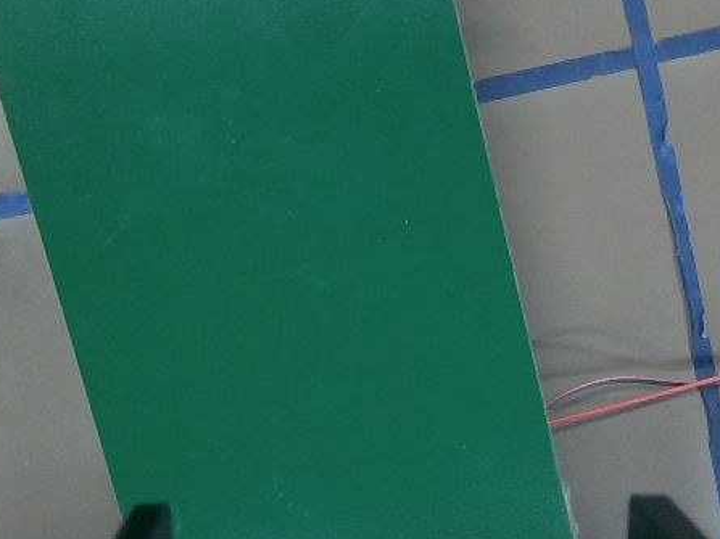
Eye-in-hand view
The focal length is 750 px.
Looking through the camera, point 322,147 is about 24.2 centimetres away.
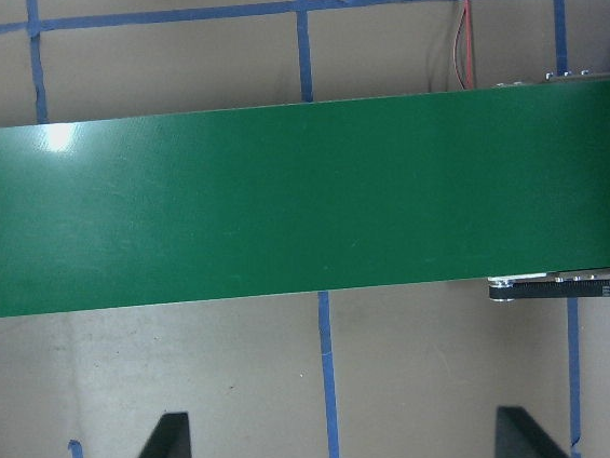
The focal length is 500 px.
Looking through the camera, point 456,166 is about 39.5 centimetres away.
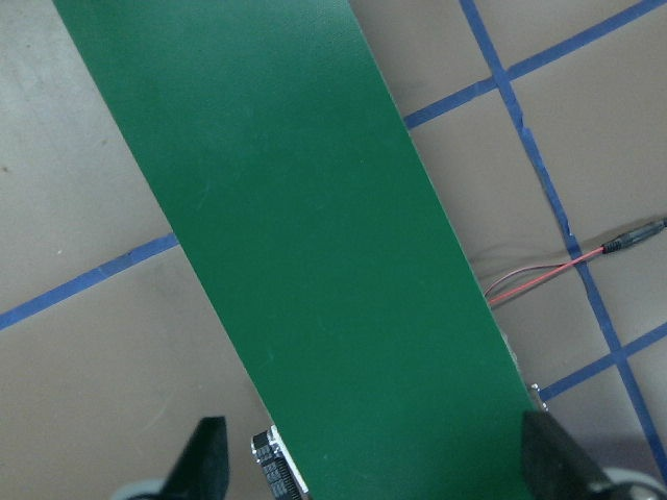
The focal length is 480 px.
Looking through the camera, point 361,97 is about 27.8 centimetres away.
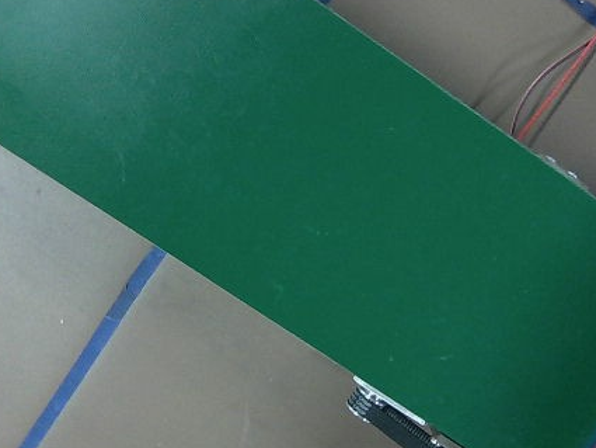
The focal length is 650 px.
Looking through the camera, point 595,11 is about 38.9 centimetres away.
